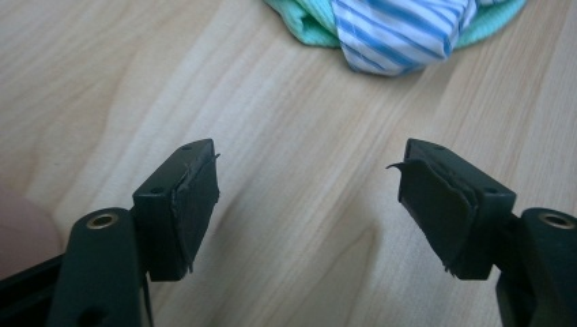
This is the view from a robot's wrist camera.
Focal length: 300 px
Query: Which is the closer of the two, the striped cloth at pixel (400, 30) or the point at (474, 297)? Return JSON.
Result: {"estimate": "point at (474, 297)"}
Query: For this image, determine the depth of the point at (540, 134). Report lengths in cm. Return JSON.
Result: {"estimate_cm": 14}
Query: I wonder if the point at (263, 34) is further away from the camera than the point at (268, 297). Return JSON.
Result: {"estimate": true}
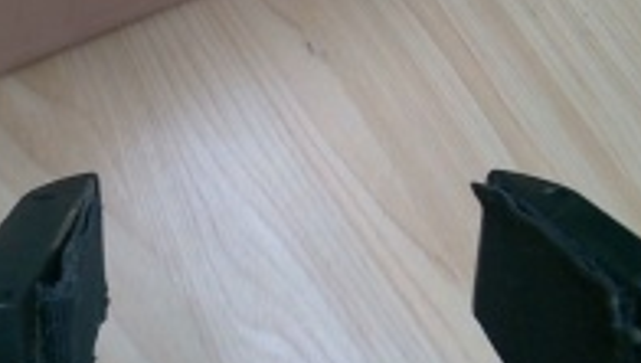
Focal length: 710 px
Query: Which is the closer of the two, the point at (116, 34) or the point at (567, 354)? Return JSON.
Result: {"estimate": "point at (567, 354)"}
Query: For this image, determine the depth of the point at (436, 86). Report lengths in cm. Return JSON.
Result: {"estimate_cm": 30}
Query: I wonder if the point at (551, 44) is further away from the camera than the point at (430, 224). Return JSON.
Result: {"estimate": true}
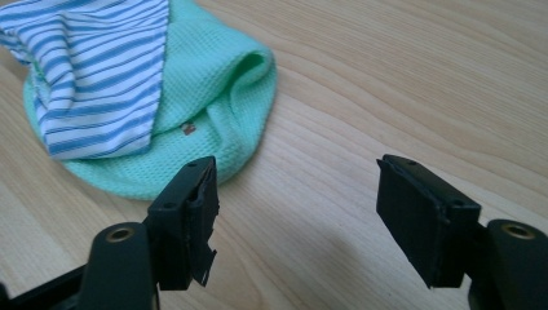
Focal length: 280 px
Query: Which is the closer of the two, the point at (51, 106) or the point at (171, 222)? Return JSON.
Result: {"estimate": "point at (171, 222)"}
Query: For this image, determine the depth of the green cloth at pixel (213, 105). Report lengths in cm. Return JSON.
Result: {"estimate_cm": 15}
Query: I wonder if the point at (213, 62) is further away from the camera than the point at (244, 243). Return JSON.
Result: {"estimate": true}
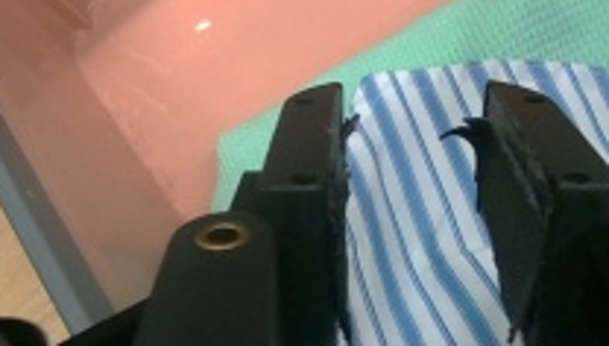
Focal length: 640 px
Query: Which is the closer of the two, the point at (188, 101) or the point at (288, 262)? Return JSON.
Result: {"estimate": "point at (288, 262)"}
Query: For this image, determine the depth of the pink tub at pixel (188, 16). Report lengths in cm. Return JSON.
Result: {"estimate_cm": 25}
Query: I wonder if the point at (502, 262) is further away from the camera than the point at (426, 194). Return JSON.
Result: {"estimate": false}
